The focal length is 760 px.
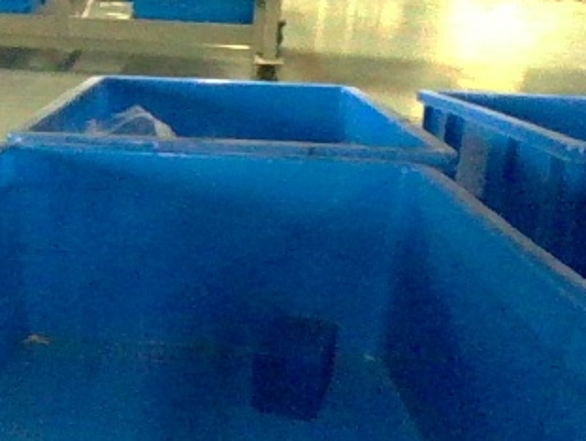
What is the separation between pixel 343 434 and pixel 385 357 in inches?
4.11

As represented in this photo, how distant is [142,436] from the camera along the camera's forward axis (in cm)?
47.4

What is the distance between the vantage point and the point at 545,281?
35.1 centimetres

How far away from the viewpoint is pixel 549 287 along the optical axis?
34.8 cm

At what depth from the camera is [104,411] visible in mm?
495

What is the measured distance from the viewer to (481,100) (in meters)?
1.047

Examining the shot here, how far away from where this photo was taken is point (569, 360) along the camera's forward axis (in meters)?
0.322

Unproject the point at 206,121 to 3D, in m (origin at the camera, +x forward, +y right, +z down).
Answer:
(1.027, -0.117, -0.130)

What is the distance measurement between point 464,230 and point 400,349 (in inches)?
5.42

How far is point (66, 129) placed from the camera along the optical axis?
733 mm

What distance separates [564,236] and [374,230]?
171mm

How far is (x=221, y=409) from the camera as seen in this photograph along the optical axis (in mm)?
513

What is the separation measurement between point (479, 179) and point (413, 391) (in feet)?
1.269

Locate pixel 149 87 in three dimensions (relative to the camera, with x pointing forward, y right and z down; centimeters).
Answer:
(101.1, -19.0, -17.4)

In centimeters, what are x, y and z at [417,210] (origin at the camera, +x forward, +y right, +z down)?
(55.1, 8.6, -0.6)

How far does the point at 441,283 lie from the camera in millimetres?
487

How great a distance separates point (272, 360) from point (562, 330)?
0.216 m
